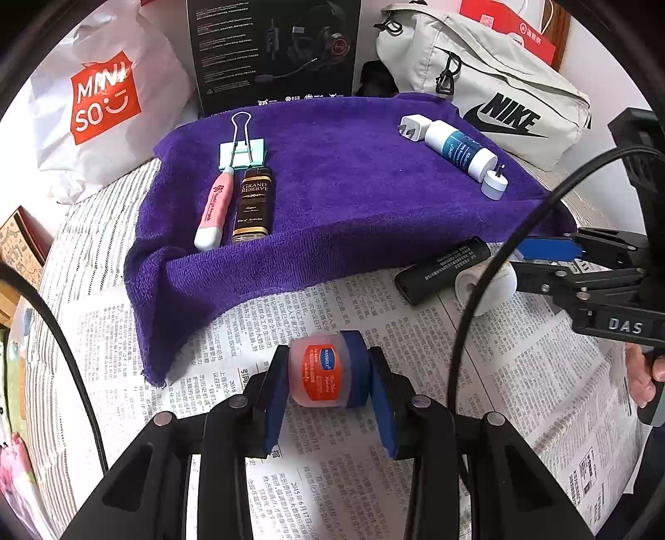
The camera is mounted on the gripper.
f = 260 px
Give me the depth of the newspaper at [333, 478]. roughly 4in
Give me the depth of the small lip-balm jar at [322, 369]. roughly 4in
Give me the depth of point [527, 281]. roughly 5in
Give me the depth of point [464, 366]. roughly 5in
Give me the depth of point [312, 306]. roughly 6in
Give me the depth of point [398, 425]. roughly 3in
